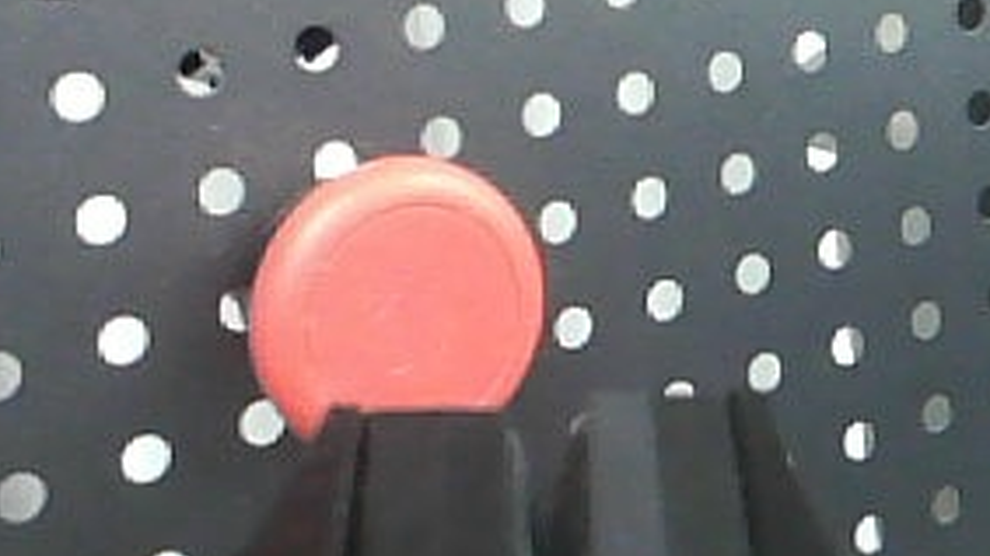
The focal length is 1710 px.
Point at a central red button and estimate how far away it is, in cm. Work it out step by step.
Position in the image: (397, 309)
Edge pixels: (251, 307), (542, 270)
Size in pixels = √((542 − 251)² + (307 − 270)²) = 293 px
Real size ≈ 3.9 cm
Depth = focal length × real size / size in pixels = 1710 × 3.9 / 293 = 22.8 cm
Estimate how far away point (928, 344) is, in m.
0.287
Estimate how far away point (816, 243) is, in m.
0.274
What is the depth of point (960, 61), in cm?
28.4
